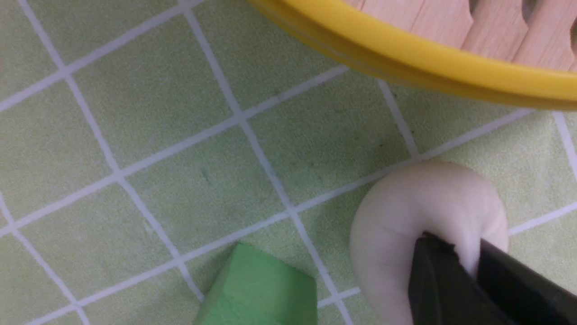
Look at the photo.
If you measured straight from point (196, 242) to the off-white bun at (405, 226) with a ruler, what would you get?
3.1 in
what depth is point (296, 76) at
5.4 in
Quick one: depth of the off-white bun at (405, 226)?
4.6 in
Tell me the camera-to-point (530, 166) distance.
5.5 in
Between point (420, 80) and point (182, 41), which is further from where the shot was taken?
point (182, 41)
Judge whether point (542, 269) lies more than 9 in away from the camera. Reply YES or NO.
NO
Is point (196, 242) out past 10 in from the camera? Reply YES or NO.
NO
